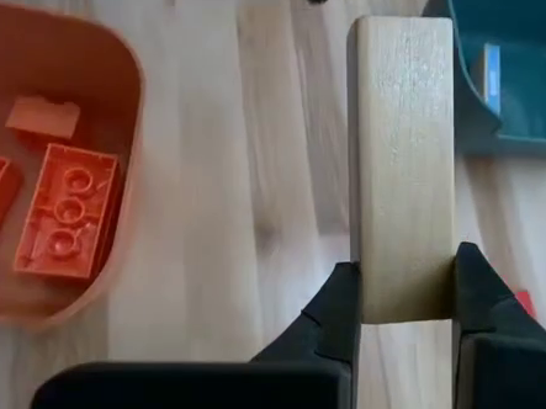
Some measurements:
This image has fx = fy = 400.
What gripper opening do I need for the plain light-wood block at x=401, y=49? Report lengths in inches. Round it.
1
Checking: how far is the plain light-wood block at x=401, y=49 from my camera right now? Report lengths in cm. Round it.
10
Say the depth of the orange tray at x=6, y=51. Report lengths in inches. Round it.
8
